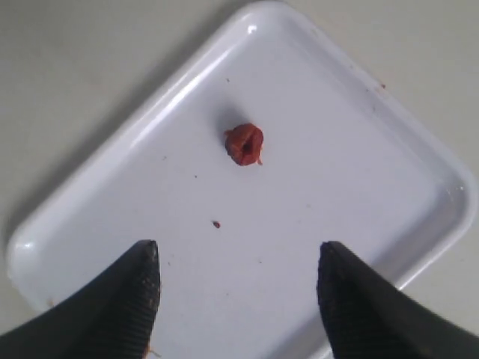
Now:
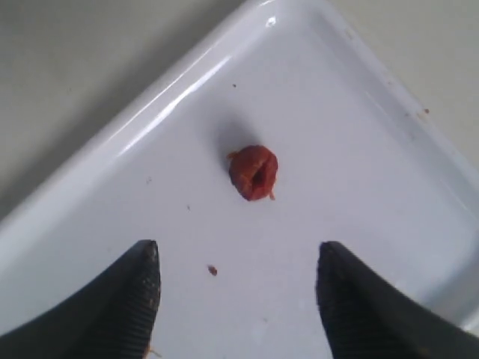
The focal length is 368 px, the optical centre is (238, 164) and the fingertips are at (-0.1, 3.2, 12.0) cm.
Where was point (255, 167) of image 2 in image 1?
[243, 138]
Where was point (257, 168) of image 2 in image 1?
[245, 139]
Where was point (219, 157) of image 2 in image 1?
[218, 134]
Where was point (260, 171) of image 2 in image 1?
[248, 142]
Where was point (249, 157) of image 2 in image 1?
[240, 132]
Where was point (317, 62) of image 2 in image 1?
[292, 57]
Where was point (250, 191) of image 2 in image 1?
[241, 157]
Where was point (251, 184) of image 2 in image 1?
[241, 152]
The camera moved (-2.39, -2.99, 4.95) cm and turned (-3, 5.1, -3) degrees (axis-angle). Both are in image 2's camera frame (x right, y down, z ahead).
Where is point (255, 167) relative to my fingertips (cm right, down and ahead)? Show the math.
Match in image 1: (243, 138)
Lens distortion: small
Without the rotation = (243, 138) rotated by (3, -5.1, 3) degrees = (212, 118)
Parallax in y = 118 - 167 = -49 px
Pixels from centre = 118 - 164 = -46 px
Depth = (focal length * move down - pixels from centre * move ahead) / parallax = (368 * (-2.99) - (-46) * 4.95) / (-49) = (-1100.32 - (-227.7)) / (-49) = -872.62 / (-49) = 17.8 cm
Right of the camera = (x - centre x) * depth / focal length = (255 - 238) * 17.8 / 368 = 0.8 cm
Down from the camera = (y - centre y) * depth / focal length = (167 - 164) * 17.8 / 368 = 0.1 cm
From the fingertips = (right, down, depth) - fingertips = (0.8, 0.1, 17.8) - (-0.1, 3.2, 12.0) = (0.9, -3.1, 5.8) cm
If I closed now, would that point be between the fingertips? no
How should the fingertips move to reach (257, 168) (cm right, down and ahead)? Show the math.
Match in image 1: (245, 139)
Lens distortion: small
Without the rotation = (245, 139) rotated by (3, -5.1, 3) degrees = (214, 119)
Parallax in y = 119 - 168 = -49 px
Pixels from centre = 119 - 164 = -45 px
Depth = (focal length * move down - pixels from centre * move ahead) / parallax = (368 * (-2.99) - (-45) * 4.95) / (-49) = (-1100.32 - (-222.75)) / (-49) = -877.57 / (-49) = 17.9 cm
Right of the camera = (x - centre x) * depth / focal length = (257 - 238) * 17.9 / 368 = 0.9 cm
Down from the camera = (y - centre y) * depth / focal length = (168 - 164) * 17.9 / 368 = 0.2 cm
From the fingertips = (right, down, depth) - fingertips = (0.9, 0.2, 17.9) - (-0.1, 3.2, 12.0) = (1.0, -3.0, 5.9) cm
If I closed now, would that point be between the fingertips? no
